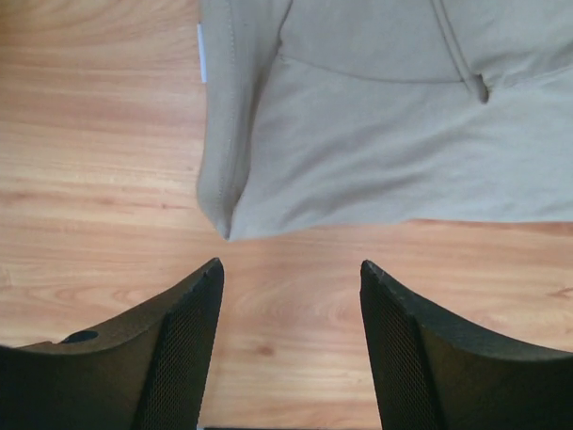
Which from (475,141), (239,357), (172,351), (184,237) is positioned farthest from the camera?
(239,357)

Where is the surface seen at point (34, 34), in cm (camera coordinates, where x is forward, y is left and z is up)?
(19.8, 13.5, 9.7)

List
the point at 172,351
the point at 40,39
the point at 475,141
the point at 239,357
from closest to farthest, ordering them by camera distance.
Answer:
the point at 172,351 → the point at 40,39 → the point at 475,141 → the point at 239,357

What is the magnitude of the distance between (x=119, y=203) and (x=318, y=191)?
0.134 metres

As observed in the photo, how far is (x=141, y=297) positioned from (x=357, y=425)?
26.4 centimetres

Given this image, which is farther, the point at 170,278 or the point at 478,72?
the point at 170,278

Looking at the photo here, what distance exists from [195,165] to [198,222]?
0.042m

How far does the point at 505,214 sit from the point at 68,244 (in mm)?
316

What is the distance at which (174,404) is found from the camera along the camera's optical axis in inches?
3.51

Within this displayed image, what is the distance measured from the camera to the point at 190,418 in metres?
0.103

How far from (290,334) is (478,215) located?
0.582 feet

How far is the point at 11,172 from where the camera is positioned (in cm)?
23.3

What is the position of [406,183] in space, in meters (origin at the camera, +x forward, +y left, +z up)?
(0.250, -0.082, 0.022)

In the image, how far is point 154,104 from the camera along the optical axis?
8.57 inches

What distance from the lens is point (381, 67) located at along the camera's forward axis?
0.700 feet

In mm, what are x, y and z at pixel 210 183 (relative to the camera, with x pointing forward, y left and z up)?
(243, 50, 21)

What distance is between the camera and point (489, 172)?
24.8cm

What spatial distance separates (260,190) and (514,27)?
178mm

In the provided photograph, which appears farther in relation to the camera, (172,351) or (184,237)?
(184,237)

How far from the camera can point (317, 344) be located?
0.320 meters

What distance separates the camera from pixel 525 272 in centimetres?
29.3

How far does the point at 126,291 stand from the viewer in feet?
0.926

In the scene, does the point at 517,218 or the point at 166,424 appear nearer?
the point at 166,424
